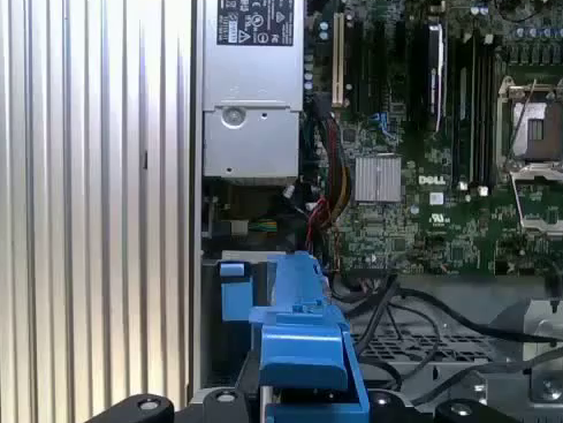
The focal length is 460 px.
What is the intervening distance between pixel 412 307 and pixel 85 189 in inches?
13.94

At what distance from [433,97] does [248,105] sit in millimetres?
171

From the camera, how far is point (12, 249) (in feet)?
1.490

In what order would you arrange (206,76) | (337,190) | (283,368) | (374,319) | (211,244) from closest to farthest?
(283,368), (206,76), (211,244), (337,190), (374,319)

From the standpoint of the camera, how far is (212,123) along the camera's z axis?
0.987 feet

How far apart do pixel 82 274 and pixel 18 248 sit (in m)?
0.071

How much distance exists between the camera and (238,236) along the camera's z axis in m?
0.364

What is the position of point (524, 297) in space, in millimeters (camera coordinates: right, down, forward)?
(247, 88, 472)

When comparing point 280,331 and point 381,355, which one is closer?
point 280,331

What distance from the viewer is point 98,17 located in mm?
461

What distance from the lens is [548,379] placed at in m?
0.378

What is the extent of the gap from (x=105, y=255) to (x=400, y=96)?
33.4cm

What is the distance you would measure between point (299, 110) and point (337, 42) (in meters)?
0.172

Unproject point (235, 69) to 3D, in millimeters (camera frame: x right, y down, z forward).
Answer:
(-30, -93, 301)

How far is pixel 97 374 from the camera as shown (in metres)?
0.456

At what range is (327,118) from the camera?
0.384m

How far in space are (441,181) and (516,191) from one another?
0.230 ft

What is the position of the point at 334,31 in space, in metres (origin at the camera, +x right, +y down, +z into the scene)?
(0.050, -0.170, 0.441)

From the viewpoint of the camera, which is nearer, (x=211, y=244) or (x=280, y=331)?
(x=280, y=331)

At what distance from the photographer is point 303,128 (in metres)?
0.415

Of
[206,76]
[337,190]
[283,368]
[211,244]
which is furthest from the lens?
[337,190]

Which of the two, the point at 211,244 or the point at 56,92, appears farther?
the point at 56,92

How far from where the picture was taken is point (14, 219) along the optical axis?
1.485ft
